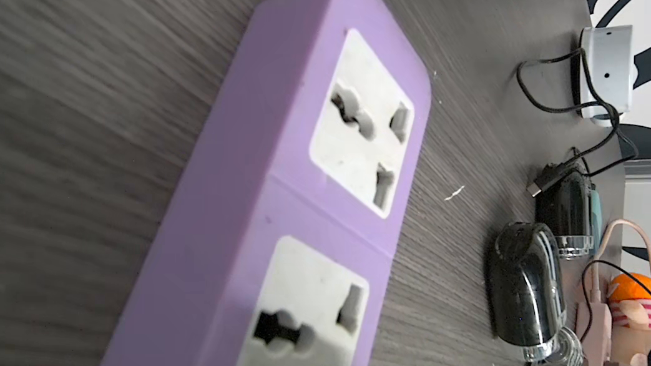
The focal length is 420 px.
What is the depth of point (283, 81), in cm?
8.6
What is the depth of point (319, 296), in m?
0.087
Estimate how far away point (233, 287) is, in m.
0.072
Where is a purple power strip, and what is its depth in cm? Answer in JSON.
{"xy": [200, 288], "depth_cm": 7.5}
